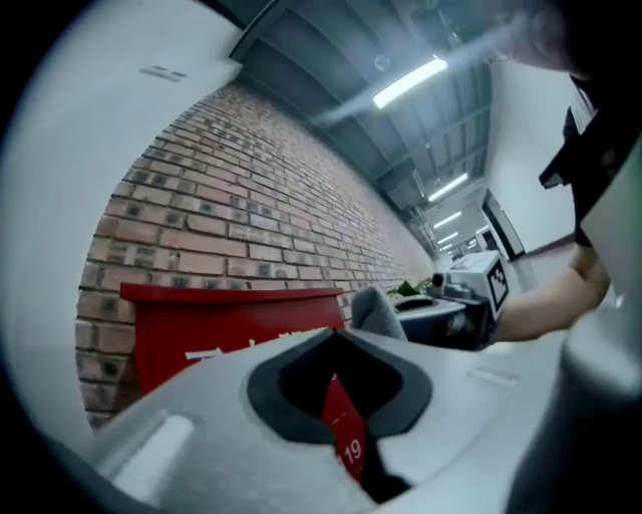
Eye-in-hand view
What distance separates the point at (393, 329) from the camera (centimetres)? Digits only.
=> 10.4
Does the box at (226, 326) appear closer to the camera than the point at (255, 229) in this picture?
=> yes
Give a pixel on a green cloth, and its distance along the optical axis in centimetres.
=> no green cloth visible
